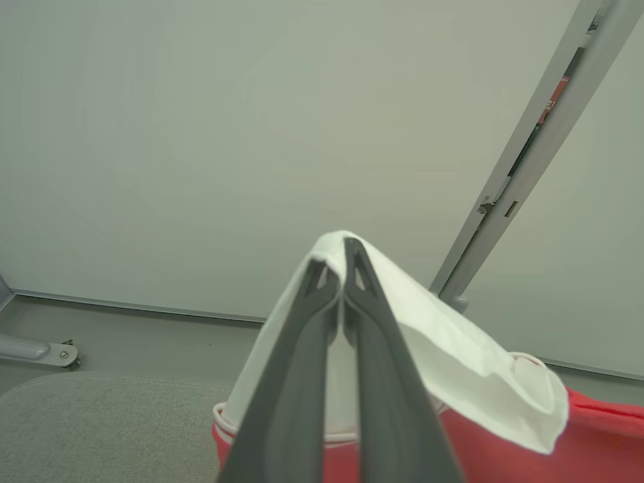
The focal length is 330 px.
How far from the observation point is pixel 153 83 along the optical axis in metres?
0.451

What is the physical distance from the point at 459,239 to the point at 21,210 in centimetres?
83.3

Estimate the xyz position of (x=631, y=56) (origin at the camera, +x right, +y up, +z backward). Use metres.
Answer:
(0.413, 0.247, -0.398)

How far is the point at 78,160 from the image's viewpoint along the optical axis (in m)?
0.535

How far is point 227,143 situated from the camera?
506 millimetres

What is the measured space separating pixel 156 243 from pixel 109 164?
17.6 cm

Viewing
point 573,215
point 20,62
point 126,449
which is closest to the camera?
point 126,449

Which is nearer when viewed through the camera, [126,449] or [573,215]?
[126,449]

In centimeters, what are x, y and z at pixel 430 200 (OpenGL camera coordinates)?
(18.7, 7.1, -55.9)

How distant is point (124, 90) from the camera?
45.9cm

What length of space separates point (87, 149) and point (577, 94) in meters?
0.747

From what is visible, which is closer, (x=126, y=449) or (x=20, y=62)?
(x=126, y=449)

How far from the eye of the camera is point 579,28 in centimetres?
39.0

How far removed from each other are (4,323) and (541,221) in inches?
43.42

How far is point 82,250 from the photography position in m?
0.672

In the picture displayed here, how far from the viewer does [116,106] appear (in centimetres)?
47.3

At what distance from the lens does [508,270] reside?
0.658 meters

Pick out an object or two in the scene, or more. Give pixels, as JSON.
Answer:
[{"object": "garment", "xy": [478, 368]}]
